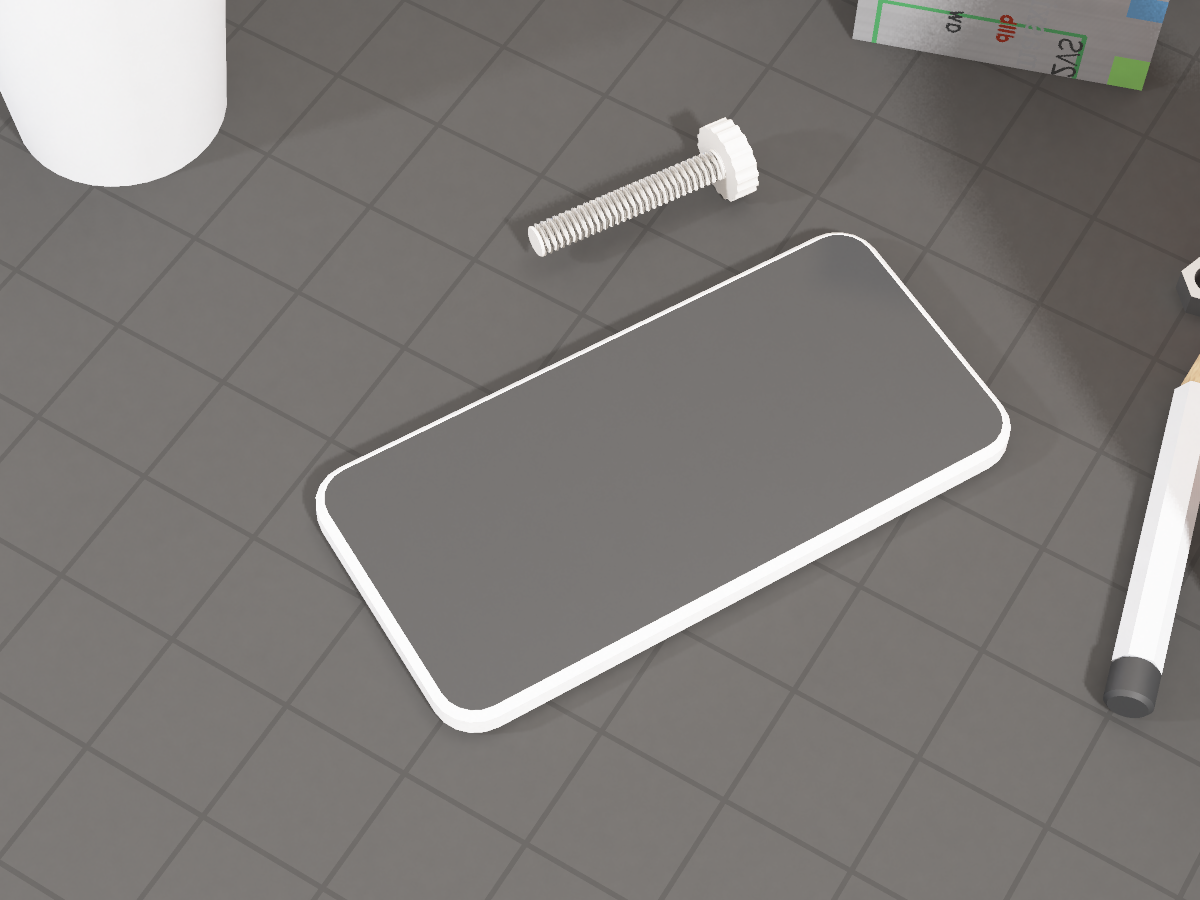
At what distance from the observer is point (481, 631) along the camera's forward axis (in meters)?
0.528

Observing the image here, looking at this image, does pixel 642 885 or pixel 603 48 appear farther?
pixel 603 48

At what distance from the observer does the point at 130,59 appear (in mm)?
558

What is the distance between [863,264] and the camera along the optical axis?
0.582 meters

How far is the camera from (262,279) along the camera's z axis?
1.925ft

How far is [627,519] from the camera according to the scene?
0.544 m

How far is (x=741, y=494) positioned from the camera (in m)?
0.548

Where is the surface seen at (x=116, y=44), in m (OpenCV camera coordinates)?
(-0.107, -0.090, 0.552)

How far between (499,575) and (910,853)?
0.344 ft

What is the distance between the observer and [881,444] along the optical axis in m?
0.555

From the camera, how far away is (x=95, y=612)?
1.767ft

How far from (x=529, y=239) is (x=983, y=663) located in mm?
146

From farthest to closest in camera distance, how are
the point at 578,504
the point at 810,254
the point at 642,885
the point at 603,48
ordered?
the point at 603,48 > the point at 810,254 > the point at 578,504 > the point at 642,885

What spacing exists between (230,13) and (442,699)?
8.11 inches

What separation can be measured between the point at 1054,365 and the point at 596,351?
0.350 ft

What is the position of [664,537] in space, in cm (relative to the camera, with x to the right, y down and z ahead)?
(1.4, 1.9, 54.2)

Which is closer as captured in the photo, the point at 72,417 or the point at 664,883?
the point at 664,883

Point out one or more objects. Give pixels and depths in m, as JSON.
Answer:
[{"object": "phone", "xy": [656, 478], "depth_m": 0.550}]
